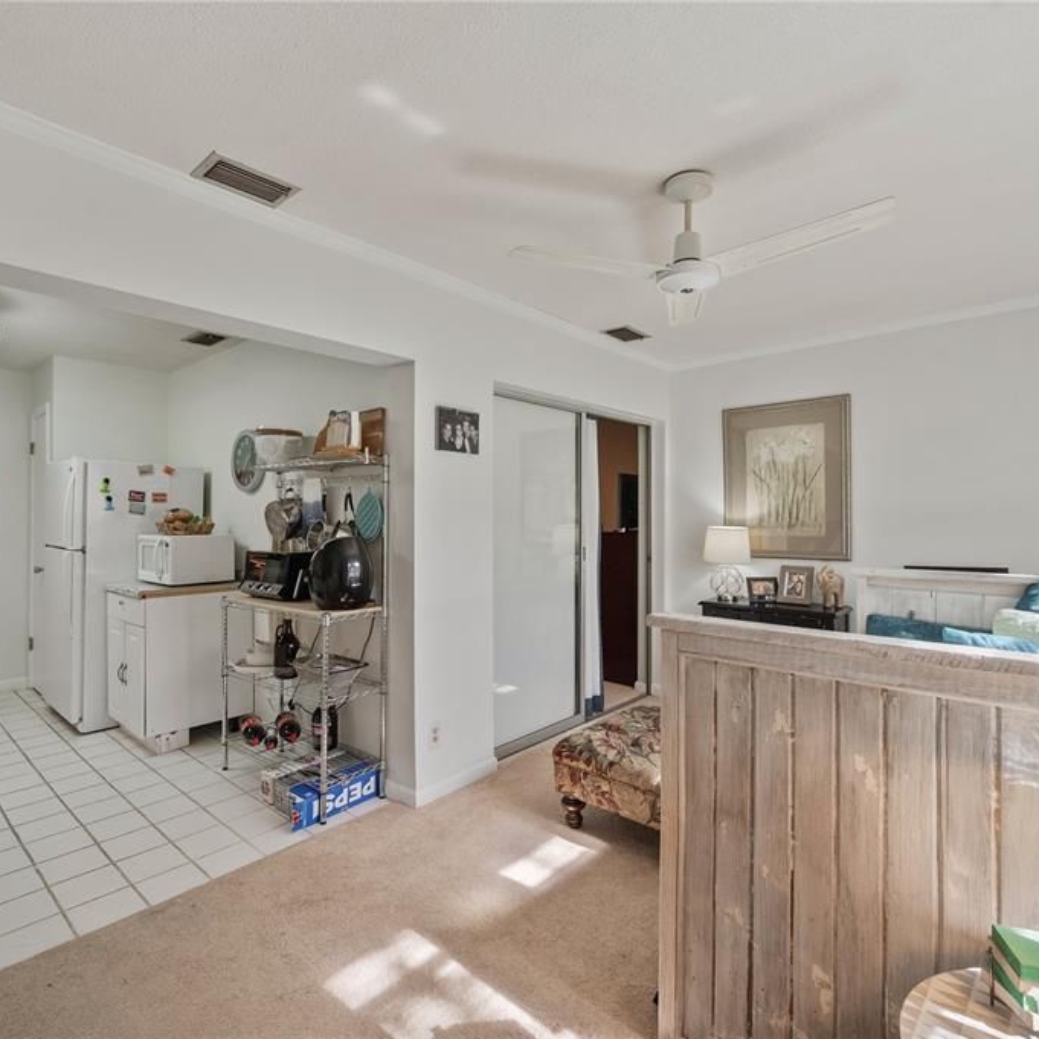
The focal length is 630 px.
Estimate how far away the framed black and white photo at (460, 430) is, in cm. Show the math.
Edge pixels: (457, 407), (457, 453)
Physical size ≈ 23.1 cm
Size in pixels = 453 - 407 = 46 px
Depth = focal length · physical size / size in pixels = 630 · 23.1 / 46 = 316.4 cm
